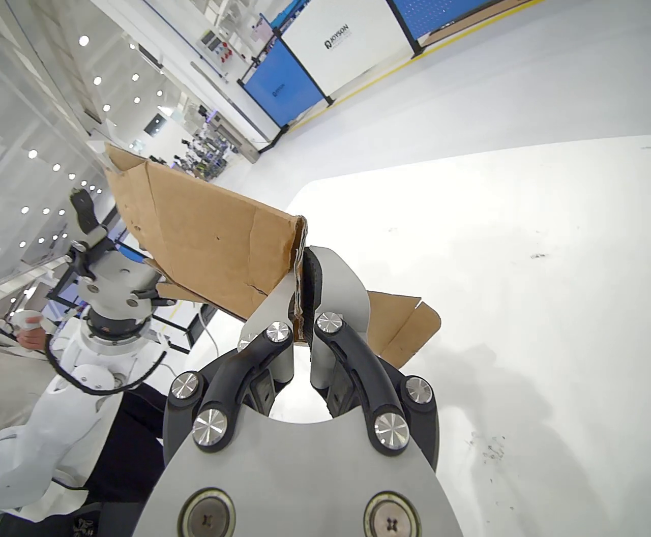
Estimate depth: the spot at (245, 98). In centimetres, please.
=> Its depth is about 337.4cm.
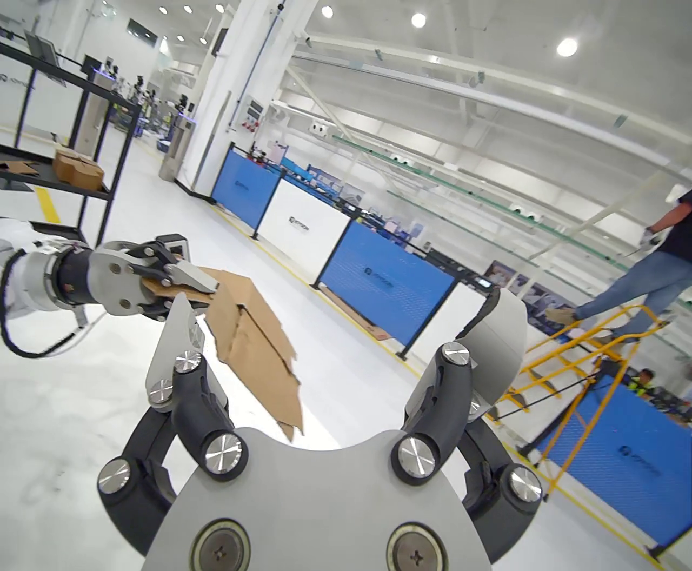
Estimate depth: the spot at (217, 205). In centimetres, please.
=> Its depth is about 390.0cm.
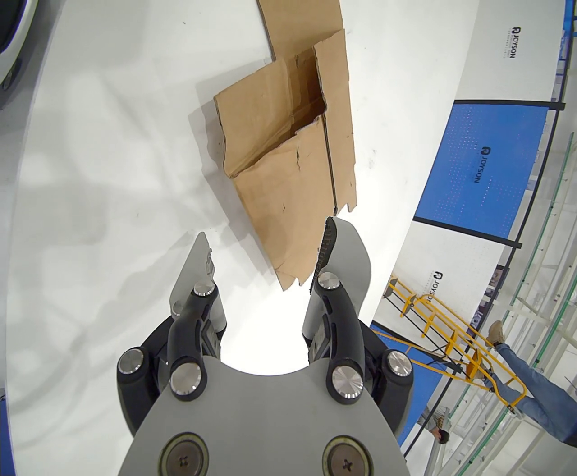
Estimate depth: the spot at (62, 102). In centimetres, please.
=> Its depth is about 8.0cm.
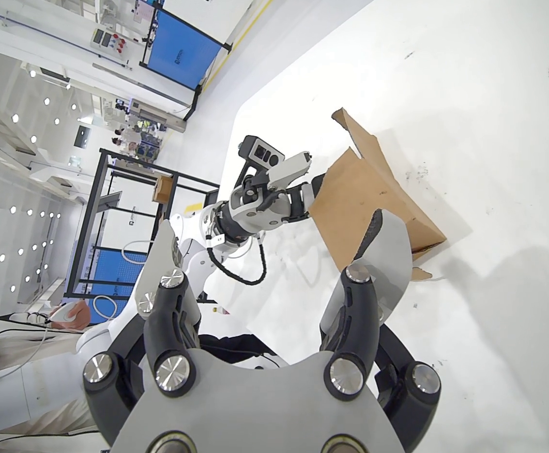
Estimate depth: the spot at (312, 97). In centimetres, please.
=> Its depth is about 43.3cm.
